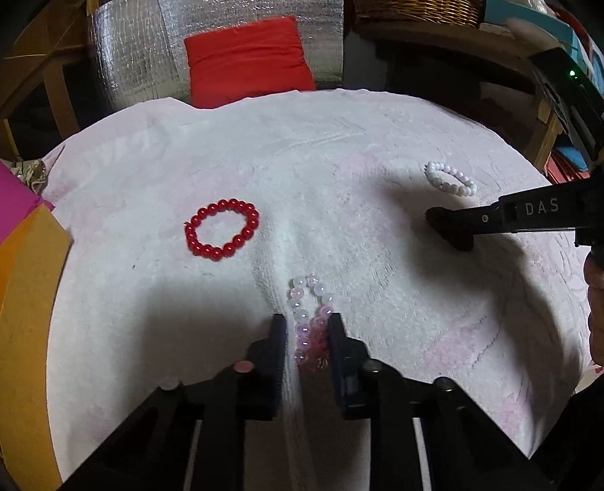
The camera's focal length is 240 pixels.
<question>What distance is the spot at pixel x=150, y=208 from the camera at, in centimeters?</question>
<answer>21.5 cm</answer>
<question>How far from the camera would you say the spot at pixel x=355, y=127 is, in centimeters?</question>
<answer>31.2 cm</answer>
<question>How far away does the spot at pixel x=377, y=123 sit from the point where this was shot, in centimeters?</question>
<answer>32.8 cm</answer>
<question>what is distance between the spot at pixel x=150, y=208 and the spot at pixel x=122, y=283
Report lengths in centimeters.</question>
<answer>9.3 cm</answer>
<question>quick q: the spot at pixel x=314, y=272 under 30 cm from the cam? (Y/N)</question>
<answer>Y</answer>
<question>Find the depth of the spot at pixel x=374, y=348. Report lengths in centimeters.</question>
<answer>11.6 cm</answer>
